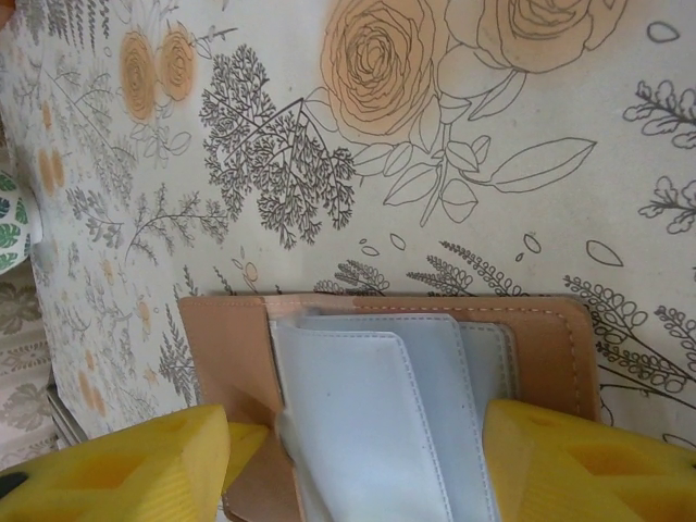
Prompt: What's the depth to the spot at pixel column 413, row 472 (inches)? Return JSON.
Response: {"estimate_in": 4.3}

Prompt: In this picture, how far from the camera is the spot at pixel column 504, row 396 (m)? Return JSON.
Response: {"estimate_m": 0.095}

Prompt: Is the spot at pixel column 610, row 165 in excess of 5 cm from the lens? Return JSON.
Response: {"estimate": true}

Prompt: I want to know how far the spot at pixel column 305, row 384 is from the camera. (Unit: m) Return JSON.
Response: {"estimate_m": 0.125}

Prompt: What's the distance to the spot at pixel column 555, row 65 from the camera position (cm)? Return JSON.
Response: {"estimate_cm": 7.8}

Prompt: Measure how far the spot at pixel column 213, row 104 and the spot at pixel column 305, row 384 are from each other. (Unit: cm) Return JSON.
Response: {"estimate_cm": 10.8}

